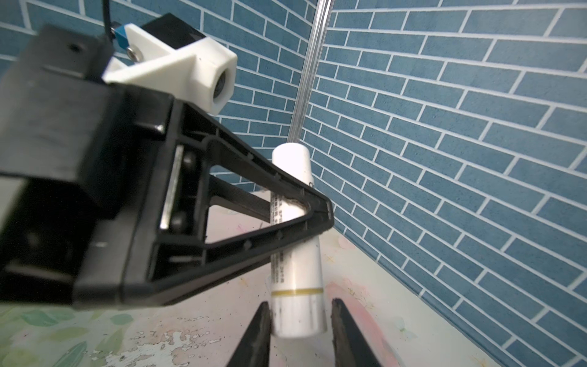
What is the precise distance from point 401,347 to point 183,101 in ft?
1.547

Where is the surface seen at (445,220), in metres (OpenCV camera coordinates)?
(0.330, 0.058, 0.464)

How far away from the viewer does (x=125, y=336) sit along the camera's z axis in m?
0.275

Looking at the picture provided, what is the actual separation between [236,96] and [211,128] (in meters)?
0.561

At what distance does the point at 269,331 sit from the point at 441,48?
1.912 ft

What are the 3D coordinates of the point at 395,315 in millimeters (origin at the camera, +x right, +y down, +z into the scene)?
(198, 236, 425)

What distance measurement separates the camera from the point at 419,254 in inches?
20.20

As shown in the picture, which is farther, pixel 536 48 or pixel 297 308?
pixel 536 48

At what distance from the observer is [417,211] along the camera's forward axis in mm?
505

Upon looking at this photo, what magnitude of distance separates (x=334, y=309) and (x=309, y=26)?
75.5cm

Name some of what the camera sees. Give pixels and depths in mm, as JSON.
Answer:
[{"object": "white glue stick", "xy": [298, 264], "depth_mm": 92}]

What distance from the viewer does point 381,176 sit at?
1.845 feet

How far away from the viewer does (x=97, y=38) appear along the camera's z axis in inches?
2.32

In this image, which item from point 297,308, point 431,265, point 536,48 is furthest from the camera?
point 431,265

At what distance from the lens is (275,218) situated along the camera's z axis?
0.348 feet

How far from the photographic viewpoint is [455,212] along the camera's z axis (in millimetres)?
448

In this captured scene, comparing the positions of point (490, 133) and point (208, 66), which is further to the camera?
point (490, 133)

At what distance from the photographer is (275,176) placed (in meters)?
0.096
